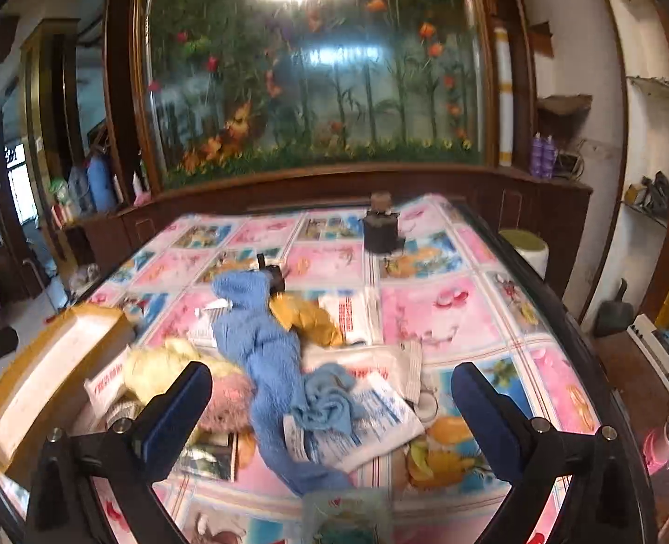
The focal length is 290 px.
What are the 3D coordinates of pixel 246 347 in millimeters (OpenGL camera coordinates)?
(-75, -64, -232)

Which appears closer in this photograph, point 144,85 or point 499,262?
point 499,262

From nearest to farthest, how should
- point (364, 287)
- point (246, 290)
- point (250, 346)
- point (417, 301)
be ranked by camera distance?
point (250, 346) < point (246, 290) < point (417, 301) < point (364, 287)

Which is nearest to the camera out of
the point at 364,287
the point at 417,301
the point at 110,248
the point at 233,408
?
the point at 233,408

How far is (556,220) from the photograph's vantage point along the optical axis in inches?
44.48

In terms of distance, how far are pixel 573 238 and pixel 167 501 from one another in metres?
1.810

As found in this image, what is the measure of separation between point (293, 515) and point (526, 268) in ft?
1.414

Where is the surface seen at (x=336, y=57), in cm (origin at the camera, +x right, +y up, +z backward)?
(1.0, 101.0, -107.2)

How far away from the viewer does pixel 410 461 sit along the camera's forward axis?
0.177m

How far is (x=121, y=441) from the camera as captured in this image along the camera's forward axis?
49 millimetres

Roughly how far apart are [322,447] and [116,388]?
207mm

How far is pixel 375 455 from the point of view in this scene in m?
0.179

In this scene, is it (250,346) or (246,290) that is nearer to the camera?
(250,346)

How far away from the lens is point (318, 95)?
1.178m

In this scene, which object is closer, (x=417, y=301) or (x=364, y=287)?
(x=417, y=301)

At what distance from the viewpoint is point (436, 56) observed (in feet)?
3.356

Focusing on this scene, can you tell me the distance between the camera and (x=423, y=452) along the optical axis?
18.2 cm

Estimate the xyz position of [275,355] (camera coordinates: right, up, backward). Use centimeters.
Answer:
(-4.8, -6.8, -22.4)

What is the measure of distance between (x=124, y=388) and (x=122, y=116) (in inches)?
70.62

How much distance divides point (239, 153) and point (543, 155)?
1.515 m

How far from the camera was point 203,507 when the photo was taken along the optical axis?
0.474 feet

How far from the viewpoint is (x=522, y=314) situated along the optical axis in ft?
0.899

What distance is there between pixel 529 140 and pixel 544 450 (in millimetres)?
1595
